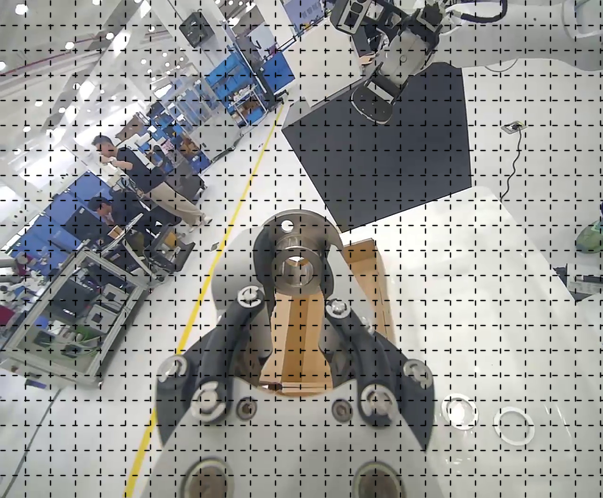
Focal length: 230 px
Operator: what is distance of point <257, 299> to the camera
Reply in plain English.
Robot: The depth of point <257, 299> is 9 cm.
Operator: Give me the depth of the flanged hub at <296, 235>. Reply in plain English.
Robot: From the lens, the flanged hub at <296, 235> is about 13 cm away.
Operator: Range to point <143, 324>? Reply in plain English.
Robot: From where the picture was taken, point <143, 324> is about 253 cm away.
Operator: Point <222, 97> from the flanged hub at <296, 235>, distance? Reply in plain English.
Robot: The straight-line distance between point <222, 97> and the flanged hub at <296, 235> is 688 cm.
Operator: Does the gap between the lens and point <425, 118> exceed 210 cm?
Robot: no
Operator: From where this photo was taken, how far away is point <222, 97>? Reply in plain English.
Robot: The camera sees point <222, 97> at a depth of 553 cm.
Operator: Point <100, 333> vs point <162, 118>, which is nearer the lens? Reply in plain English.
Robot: Comparing point <100, 333> with point <162, 118>, the nearer to the camera is point <100, 333>.
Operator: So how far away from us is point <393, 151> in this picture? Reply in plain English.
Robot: The distance from the camera to point <393, 151> is 106 cm.
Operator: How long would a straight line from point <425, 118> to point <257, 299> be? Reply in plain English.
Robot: The vector from point <425, 118> to point <257, 299> has a length of 119 cm.
